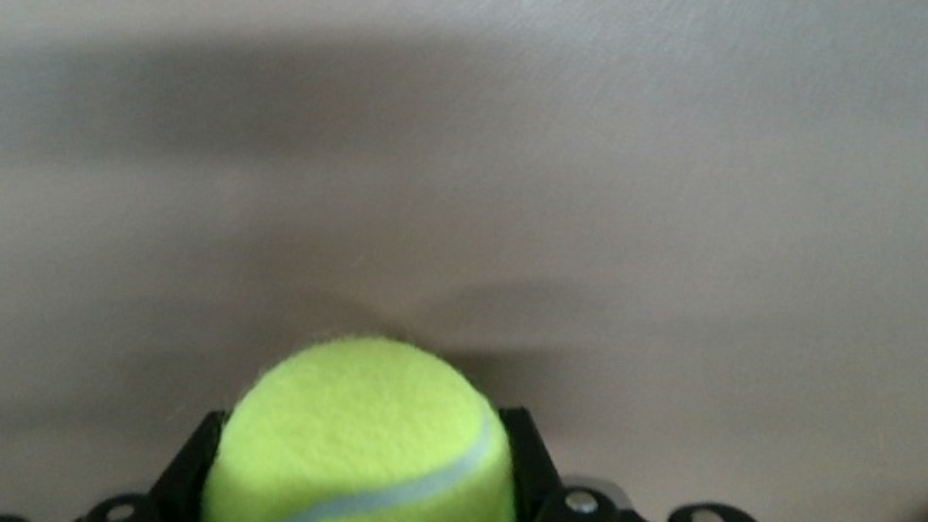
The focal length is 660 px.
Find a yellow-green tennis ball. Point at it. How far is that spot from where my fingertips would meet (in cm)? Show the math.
Where the fingertips would meet: at (368, 436), depth ≈ 16.4 cm
Yellow-green tennis ball: at (361, 483), depth ≈ 11.1 cm
Forward = object depth - fingertip depth = 11.1 - 16.4 = -5.3 cm
Right of the fingertips ≈ 0.2 cm
Down from the fingertips ≈ -1.1 cm
Distance = √(forward² + right² + down²) = √((-5.3)² + 0.2² + (-1.1)²) = 5.4 cm
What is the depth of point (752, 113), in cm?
16.0
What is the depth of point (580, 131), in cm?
16.2
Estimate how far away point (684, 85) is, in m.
0.159
